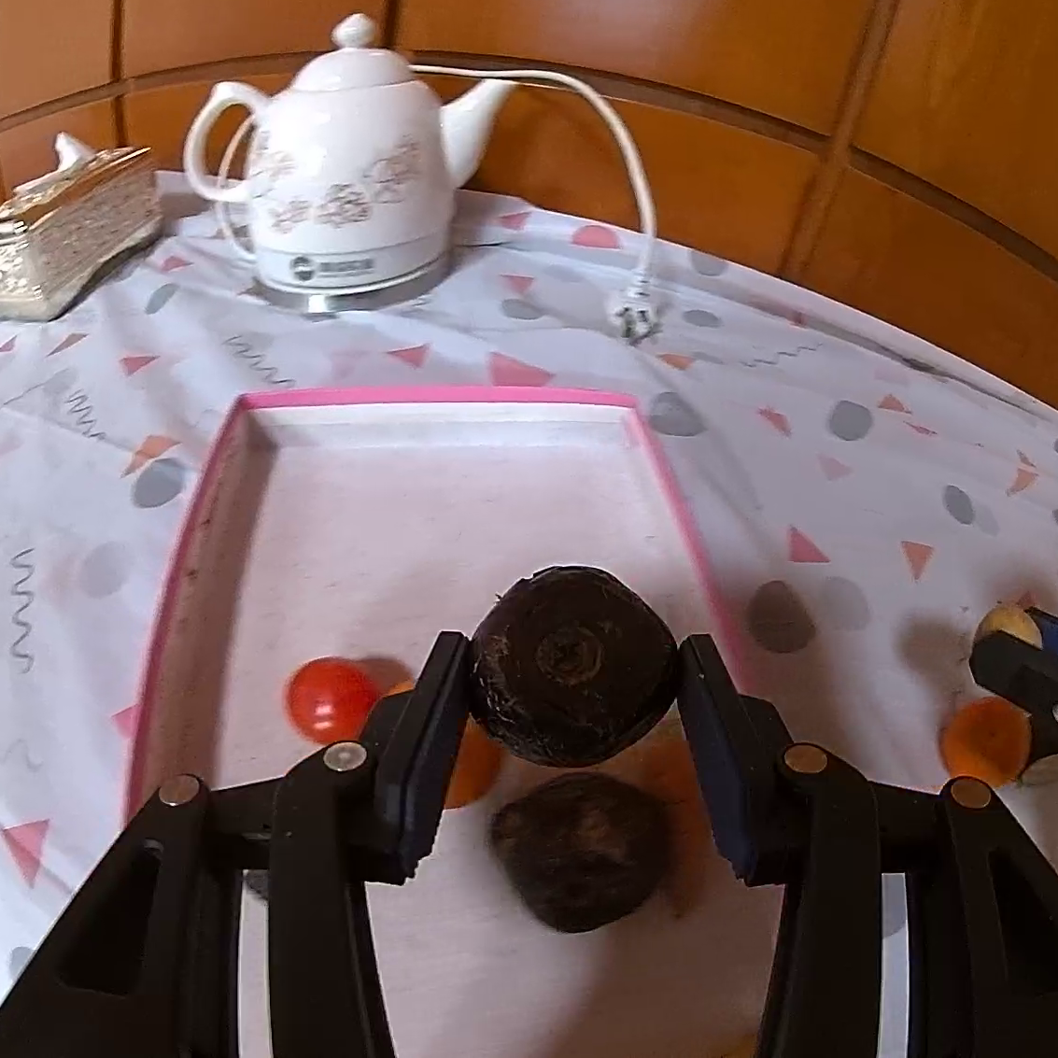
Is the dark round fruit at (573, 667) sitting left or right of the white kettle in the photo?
right
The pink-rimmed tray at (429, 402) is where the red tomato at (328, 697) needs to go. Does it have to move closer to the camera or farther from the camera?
farther
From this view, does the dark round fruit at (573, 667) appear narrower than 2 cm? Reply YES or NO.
NO
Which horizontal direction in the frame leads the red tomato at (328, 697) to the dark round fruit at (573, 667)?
right
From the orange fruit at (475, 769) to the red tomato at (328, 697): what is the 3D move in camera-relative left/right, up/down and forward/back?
left by 4.4 cm, up by 1.7 cm and forward by 0.6 cm
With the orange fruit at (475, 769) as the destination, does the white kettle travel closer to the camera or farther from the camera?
closer
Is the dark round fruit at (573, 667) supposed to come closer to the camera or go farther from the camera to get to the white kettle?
farther
